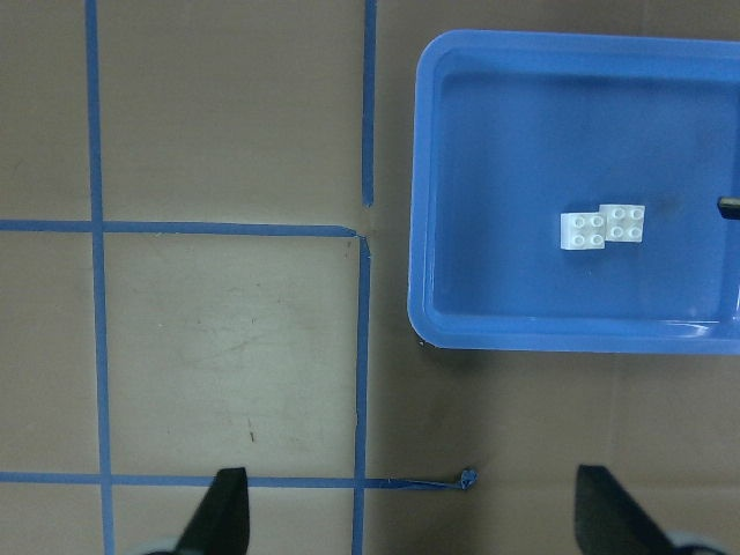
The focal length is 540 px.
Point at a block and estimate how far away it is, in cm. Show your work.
Location: (582, 228)
Opposite edges: (561, 231), (605, 231)
Apparent size = 605 - 561 = 44 px
Actual size ≈ 3.7 cm
Distance from the camera = focal length * actual size / apparent size = 540 * 3.7 / 44 = 45.4 cm
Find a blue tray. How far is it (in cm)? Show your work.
Location: (540, 126)
Opposite edges: (573, 349), (582, 36)
Apparent size = sqrt((582 - 573)^2 + (349 - 36)^2) = 313 px
Actual size ≈ 26.1 cm
Distance from the camera = focal length * actual size / apparent size = 540 * 26.1 / 313 = 45.0 cm
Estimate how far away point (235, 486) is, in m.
0.13
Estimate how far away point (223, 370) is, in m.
0.49
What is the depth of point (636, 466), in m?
0.51
